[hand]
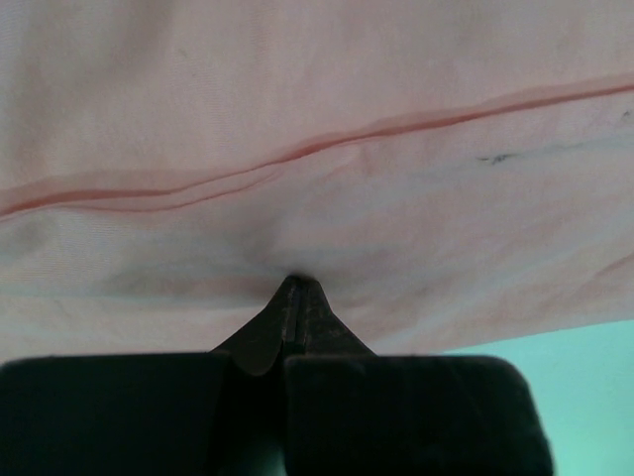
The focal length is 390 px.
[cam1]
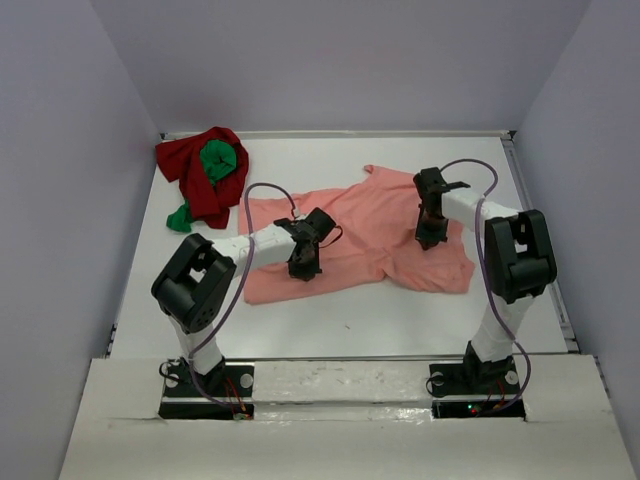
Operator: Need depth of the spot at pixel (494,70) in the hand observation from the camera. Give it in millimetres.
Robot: 117 millimeters.
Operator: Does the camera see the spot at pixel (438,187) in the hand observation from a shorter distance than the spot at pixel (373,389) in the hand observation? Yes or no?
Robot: No.
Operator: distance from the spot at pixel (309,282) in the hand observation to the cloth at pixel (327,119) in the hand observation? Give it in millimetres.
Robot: 55 millimeters.
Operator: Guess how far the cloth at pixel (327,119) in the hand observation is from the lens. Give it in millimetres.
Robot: 123 millimeters.
